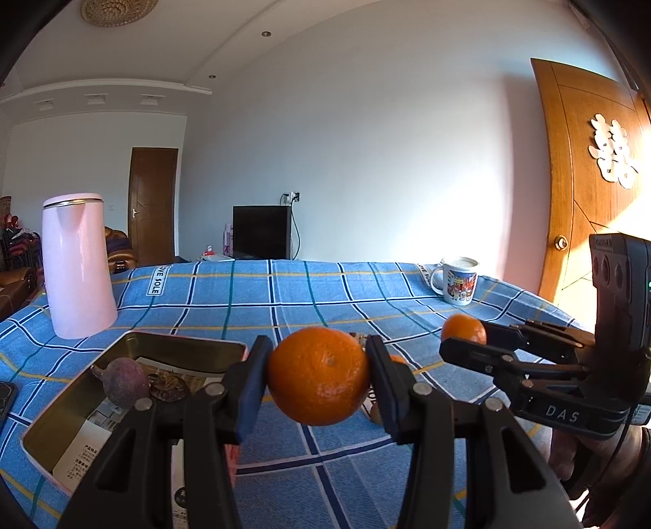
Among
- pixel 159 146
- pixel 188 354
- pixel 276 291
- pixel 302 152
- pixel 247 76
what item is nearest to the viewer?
pixel 188 354

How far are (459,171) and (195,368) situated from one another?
134.0 centimetres

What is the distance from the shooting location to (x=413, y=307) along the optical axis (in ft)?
1.534

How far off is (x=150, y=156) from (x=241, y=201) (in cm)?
256.3

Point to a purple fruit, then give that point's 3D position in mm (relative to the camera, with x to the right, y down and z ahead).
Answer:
[124, 380], at (-164, 86, 150)

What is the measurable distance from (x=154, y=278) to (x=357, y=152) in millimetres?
1402

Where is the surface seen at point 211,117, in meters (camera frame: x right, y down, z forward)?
(-1.484, -2.233, 2.688)

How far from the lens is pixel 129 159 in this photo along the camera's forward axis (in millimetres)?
2824

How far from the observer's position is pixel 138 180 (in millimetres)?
3092

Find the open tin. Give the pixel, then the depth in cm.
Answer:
(134, 339), 21.8 cm

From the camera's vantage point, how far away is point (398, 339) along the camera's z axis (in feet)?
1.140

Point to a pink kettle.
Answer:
[77,266]

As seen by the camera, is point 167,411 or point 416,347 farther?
point 416,347

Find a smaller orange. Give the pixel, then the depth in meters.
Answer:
(464, 329), 0.148 meters

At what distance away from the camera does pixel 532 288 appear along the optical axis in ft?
2.743

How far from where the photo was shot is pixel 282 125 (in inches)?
71.48

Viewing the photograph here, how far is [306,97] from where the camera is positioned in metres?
1.594

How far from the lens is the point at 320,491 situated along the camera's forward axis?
0.400 ft

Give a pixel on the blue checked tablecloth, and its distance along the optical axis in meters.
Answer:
(285, 297), 0.463 meters

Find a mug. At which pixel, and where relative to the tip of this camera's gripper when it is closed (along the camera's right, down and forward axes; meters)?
(457, 280), offset (0.308, -0.029, 0.358)

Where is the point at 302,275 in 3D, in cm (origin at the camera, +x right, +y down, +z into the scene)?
(-3.2, -0.6, 51.2)

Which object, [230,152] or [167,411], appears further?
[230,152]

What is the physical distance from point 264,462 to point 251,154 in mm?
2494
